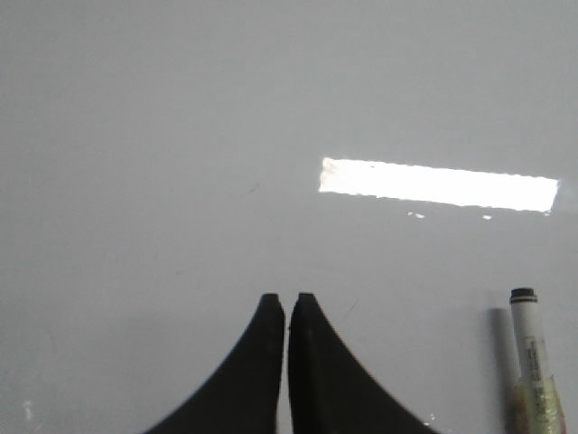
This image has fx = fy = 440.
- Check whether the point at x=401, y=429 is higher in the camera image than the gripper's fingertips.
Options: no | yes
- no
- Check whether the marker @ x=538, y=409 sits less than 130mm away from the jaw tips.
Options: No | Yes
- No
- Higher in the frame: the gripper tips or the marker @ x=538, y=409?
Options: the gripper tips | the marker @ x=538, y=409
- the gripper tips
